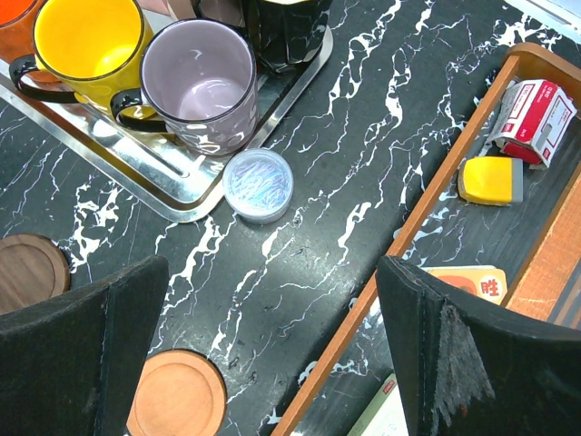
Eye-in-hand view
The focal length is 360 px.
Along the image's horizontal, which way should someone push the cream-yellow cup to move it toward the purple-grey mug, left or right? -> right
Suppose the picture is shown in a mirror. Does the cream-yellow cup then appear on the right? -> yes
Shifting the gripper to the camera's right: is that moving closer to the purple-grey mug? -> no
